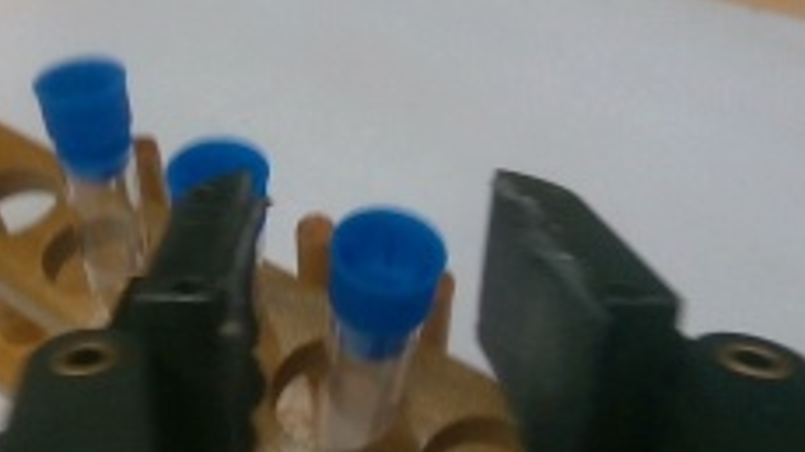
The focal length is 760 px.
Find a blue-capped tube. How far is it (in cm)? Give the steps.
Position in the image: (82, 82)
Edges: (67, 193), (134, 174)
Apparent size = √((134 - 67)² + (193 - 174)²) = 70 px
Real size ≈ 1.3 cm
Distance from the camera = focal length × real size / apparent size = 760 × 1.3 / 70 = 14.1 cm
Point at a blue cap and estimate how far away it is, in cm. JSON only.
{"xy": [386, 254], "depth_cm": 10.4}
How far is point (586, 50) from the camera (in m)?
0.344
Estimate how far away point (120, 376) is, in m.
0.067
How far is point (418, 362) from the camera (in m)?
0.134
